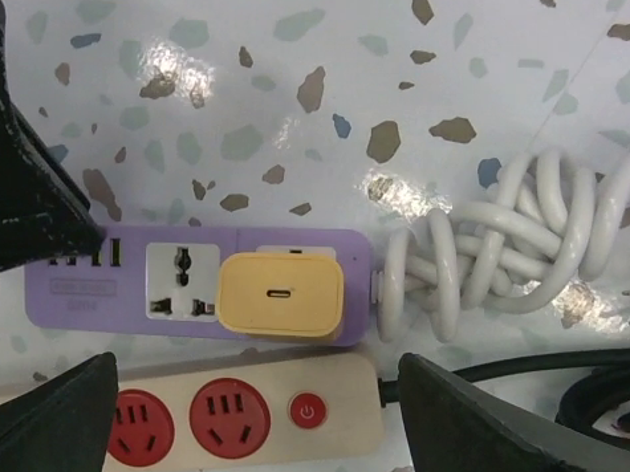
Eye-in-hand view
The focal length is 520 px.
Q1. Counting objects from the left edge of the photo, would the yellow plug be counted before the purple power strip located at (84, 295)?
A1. No

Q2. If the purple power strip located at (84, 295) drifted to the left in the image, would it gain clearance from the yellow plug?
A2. Yes

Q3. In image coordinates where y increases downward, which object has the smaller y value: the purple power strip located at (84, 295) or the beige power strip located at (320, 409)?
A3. The purple power strip

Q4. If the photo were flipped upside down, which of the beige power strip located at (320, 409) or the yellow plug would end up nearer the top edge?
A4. The beige power strip

